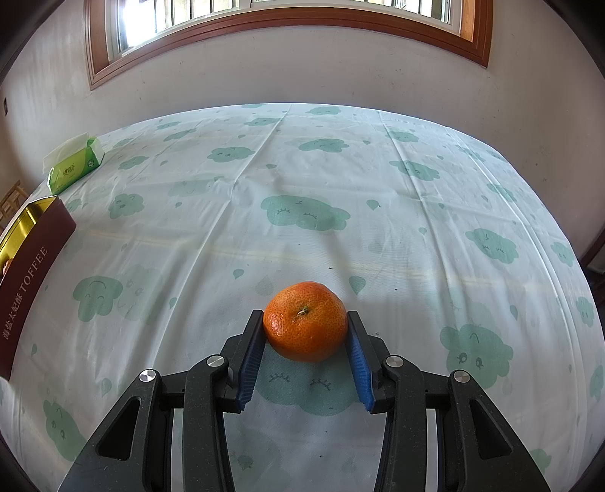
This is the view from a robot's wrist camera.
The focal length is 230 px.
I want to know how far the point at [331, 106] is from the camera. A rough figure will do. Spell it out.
Forty-two centimetres
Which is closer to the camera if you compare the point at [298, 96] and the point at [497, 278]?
The point at [497, 278]
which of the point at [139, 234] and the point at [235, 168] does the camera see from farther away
The point at [235, 168]
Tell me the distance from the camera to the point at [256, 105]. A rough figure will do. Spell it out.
Forty-four centimetres
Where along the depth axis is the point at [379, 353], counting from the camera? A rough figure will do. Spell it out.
Eight centimetres
